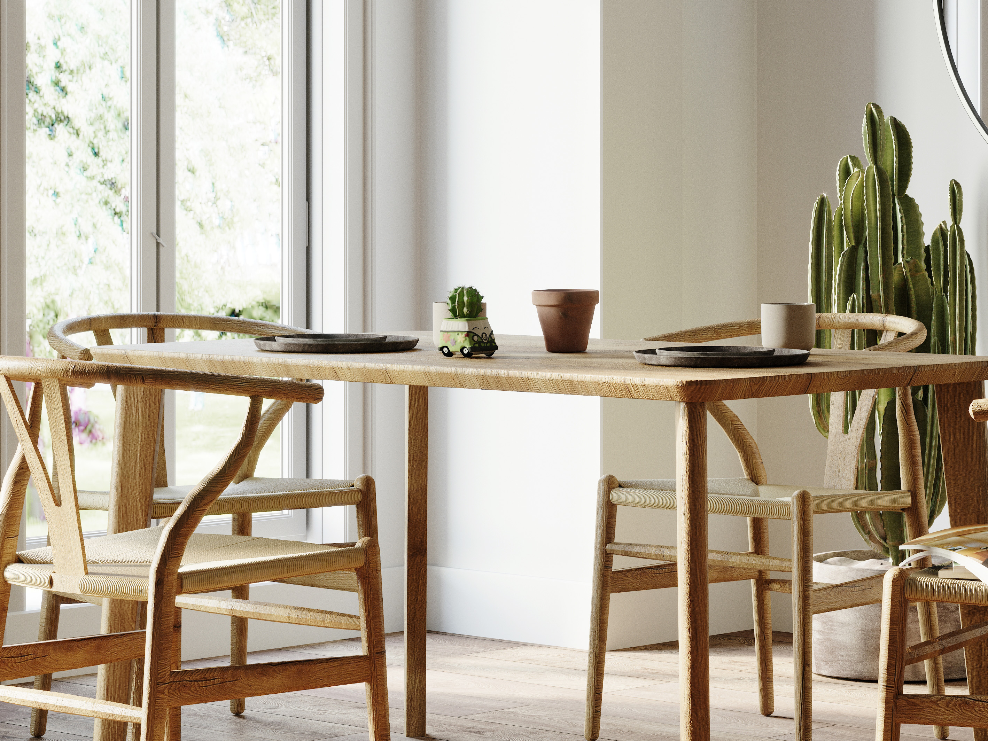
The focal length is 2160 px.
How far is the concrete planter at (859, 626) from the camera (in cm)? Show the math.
Edge pixels: (812, 616), (960, 616)
True span ≈ 32.2 cm
Span in pixels = 960 − 812 = 148 px
Distance = focal length × true span ÷ span in pixels = 2160 × 32.2 ÷ 148 = 469.9 cm
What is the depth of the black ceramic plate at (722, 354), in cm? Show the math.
Edge pixels: (635, 355), (809, 355)
True span ≈ 26.4 cm
Span in pixels = 809 − 635 = 174 px
Distance = focal length × true span ÷ span in pixels = 2160 × 26.4 ÷ 174 = 327.7 cm
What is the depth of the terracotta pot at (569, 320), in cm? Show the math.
Edge pixels: (531, 298), (599, 298)
True span ≈ 11.4 cm
Span in pixels = 599 − 531 = 68 px
Distance = focal length × true span ÷ span in pixels = 2160 × 11.4 ÷ 68 = 362.1 cm
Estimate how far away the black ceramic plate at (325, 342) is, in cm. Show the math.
Edge pixels: (253, 343), (418, 343)
True span ≈ 27.6 cm
Span in pixels = 418 − 253 = 165 px
Distance = focal length × true span ÷ span in pixels = 2160 × 27.6 ÷ 165 = 361.3 cm
